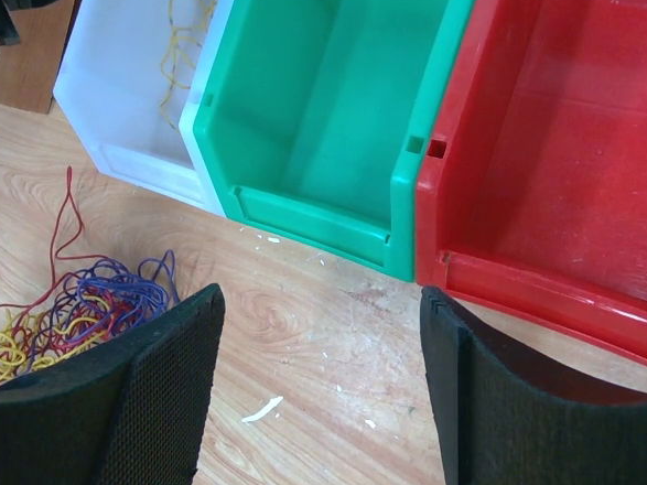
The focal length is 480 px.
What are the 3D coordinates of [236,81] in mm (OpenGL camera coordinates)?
(-44, 83, -242)

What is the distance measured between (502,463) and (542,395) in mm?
16

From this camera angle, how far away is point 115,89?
32.0cm

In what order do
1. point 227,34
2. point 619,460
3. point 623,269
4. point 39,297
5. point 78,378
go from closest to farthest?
1. point 619,460
2. point 78,378
3. point 623,269
4. point 227,34
5. point 39,297

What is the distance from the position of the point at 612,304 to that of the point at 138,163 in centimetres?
27.6

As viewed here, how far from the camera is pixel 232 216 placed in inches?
11.07

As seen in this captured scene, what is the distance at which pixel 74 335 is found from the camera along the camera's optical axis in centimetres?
31.3

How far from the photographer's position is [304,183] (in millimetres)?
298

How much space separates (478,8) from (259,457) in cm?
27.1

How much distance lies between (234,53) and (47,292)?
0.272 meters

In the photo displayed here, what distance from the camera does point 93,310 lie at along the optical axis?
321mm

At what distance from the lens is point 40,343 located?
31.7cm

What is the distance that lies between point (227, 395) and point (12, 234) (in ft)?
0.878

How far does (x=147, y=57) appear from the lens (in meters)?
0.332

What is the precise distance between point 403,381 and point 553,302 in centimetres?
9.8

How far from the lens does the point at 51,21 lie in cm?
39.9

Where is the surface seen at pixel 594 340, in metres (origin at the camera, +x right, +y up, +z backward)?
(0.113, -0.041, -0.193)

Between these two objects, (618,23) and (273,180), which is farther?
(273,180)

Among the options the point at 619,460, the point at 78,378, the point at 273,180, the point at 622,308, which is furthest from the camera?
the point at 273,180

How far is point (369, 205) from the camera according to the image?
27.8 centimetres

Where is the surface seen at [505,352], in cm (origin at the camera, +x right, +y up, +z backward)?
(3.5, -2.1, -9.1)

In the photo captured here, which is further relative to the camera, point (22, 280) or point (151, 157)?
point (22, 280)

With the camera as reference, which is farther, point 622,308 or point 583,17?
point 583,17
